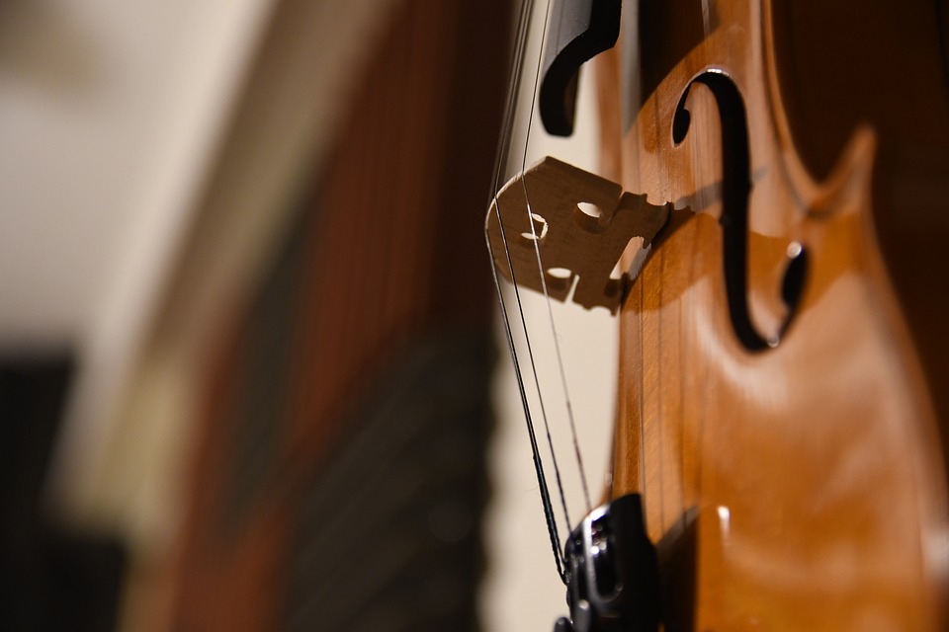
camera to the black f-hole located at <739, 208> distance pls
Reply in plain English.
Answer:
It's about 286 mm away.
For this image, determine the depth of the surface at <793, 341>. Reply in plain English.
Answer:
Estimated at 256 mm.
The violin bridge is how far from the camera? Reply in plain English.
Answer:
That's 317 mm.
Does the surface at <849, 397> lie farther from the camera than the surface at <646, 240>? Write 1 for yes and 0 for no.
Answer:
0
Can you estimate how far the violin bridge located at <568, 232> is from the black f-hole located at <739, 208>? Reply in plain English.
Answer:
Around 45 mm, point to point.
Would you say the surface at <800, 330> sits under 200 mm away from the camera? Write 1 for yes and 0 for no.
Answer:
0
